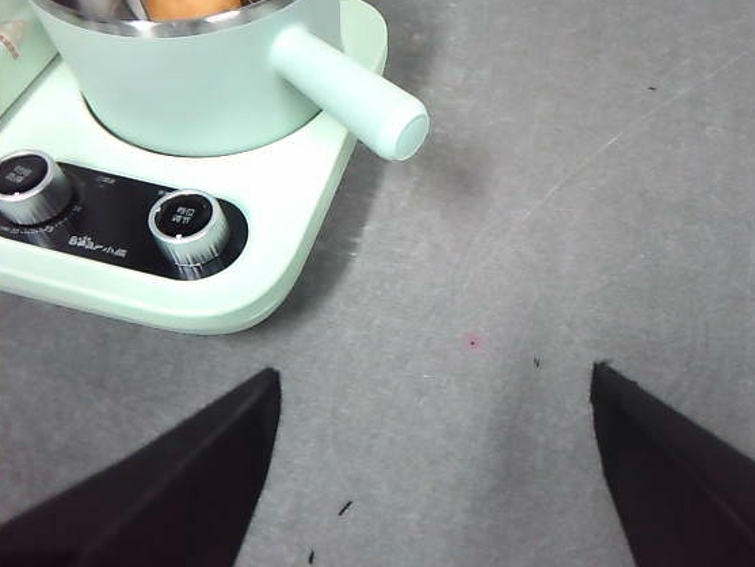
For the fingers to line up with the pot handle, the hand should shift 1 inch to the left.
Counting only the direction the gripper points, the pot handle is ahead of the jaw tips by 7 inches.
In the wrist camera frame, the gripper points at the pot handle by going up.
